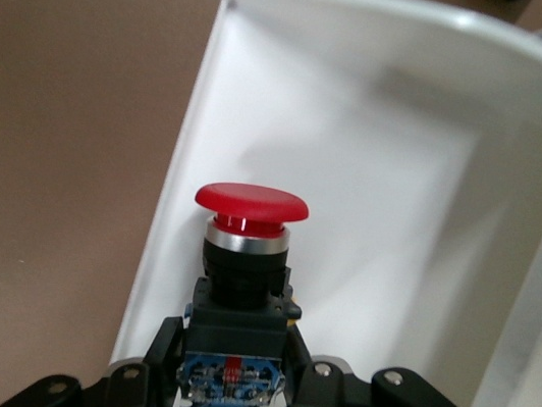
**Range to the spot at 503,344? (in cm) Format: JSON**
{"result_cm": 16.2}

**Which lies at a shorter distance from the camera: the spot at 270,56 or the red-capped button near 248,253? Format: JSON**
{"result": "red-capped button near 248,253"}

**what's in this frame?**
A red mushroom-style button on a black base between black gripper fingers, with a white bin behind it on a brown surface.

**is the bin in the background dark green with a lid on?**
No, it's white and open

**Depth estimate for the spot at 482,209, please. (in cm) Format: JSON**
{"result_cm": 18.1}

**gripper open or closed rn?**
Partly closed, around a black base

